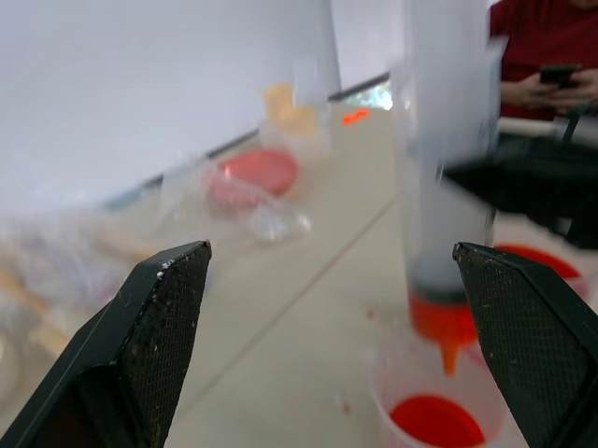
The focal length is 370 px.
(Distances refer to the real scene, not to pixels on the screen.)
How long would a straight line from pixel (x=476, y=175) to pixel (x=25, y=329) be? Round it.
Around 40 centimetres.
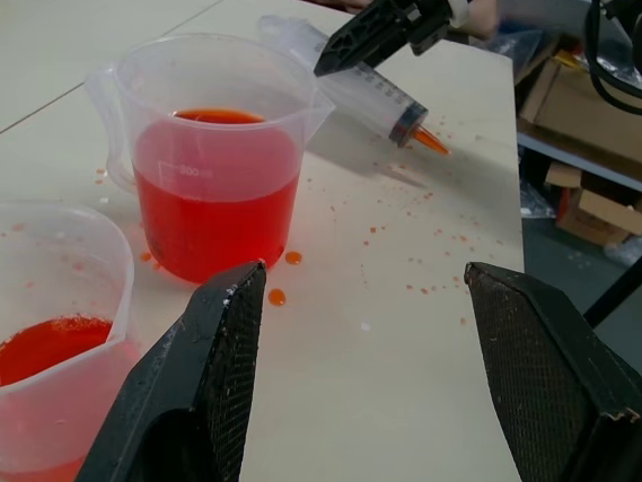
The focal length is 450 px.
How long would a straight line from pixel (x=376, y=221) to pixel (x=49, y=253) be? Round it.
Around 20 centimetres.
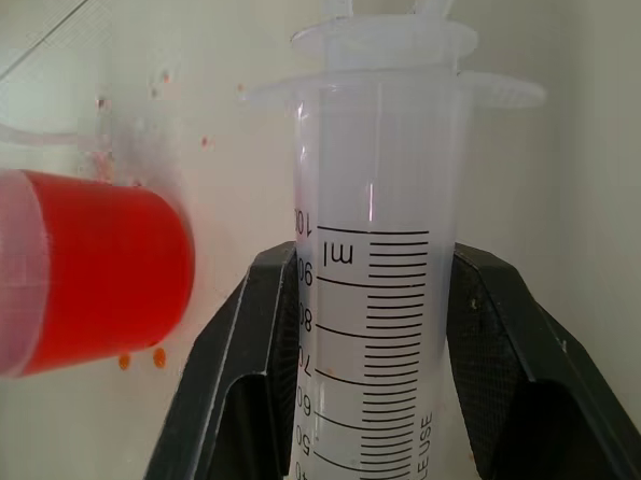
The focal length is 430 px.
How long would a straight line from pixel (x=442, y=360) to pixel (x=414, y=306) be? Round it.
Around 2 centimetres.
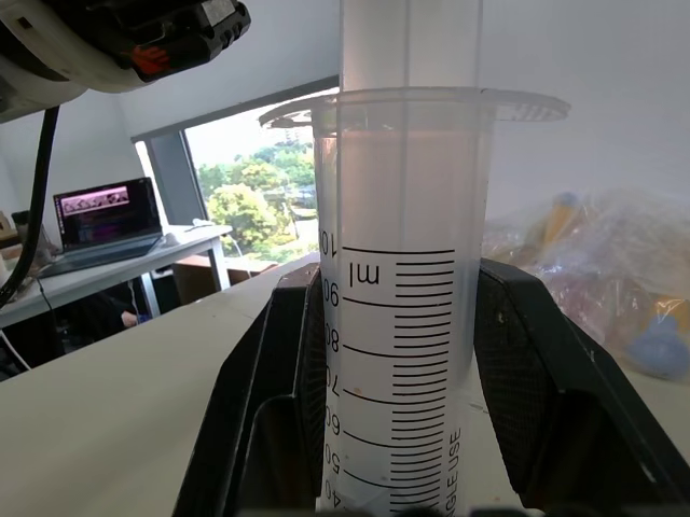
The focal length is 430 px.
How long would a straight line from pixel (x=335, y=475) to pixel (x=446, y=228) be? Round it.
Around 6 centimetres.
